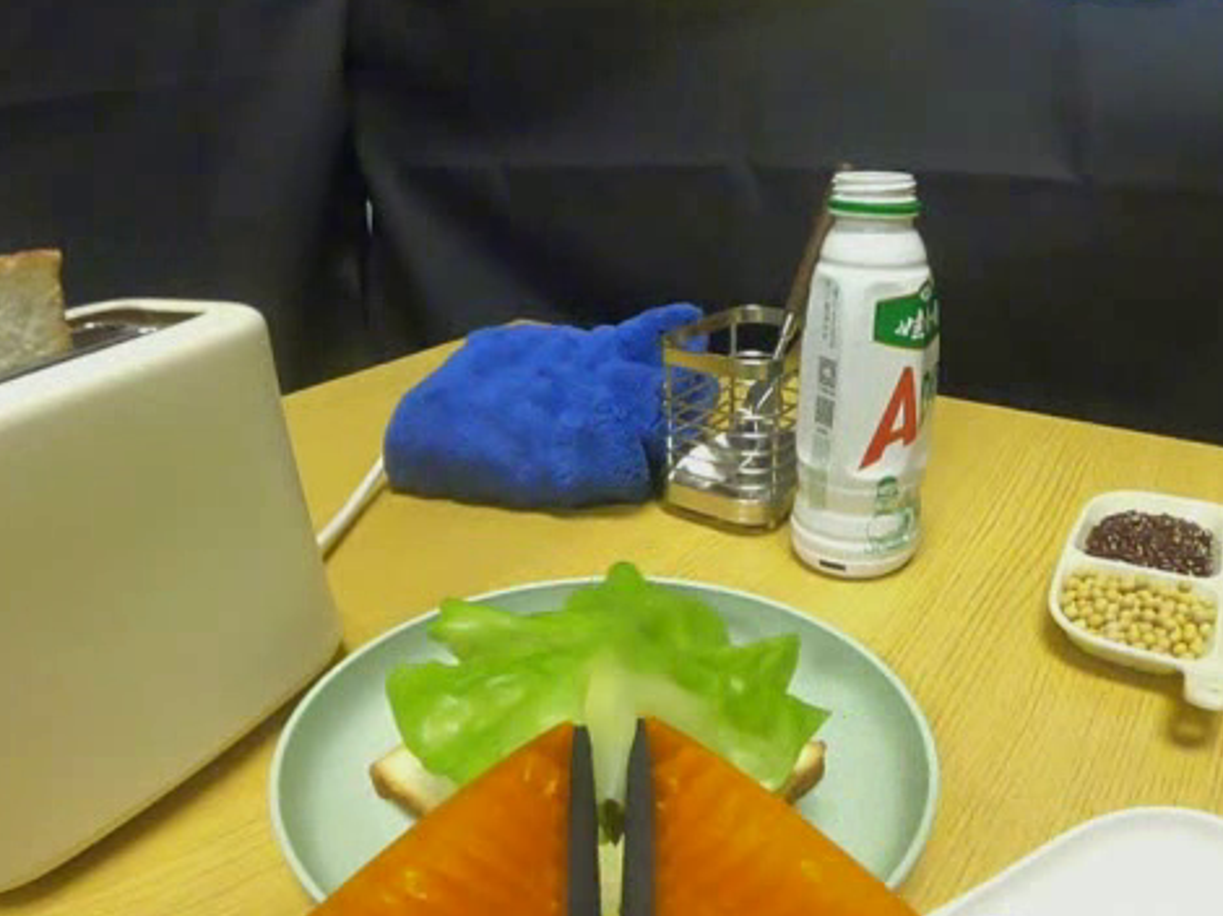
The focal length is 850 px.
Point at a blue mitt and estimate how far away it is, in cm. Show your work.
Location: (542, 409)
Opposite edges: (385, 428), (662, 403)
Span in the image = sqrt((662 - 385)^2 + (428 - 403)^2) = 278 px
Real span ≈ 15.9 cm
Depth = focal length * real span / span in the image = 850 * 15.9 / 278 = 48.6 cm
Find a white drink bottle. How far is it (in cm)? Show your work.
Location: (867, 376)
Opposite edges: (798, 373), (936, 376)
Span in the image = sqrt((936 - 798)^2 + (376 - 373)^2) = 138 px
Real span ≈ 6.1 cm
Depth = focal length * real span / span in the image = 850 * 6.1 / 138 = 37.6 cm
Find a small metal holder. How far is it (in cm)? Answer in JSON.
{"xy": [729, 415], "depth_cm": 43.8}
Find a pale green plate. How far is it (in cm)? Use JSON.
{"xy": [880, 727], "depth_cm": 25.7}
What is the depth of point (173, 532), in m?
0.236
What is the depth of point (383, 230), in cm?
106.3
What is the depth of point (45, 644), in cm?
19.3
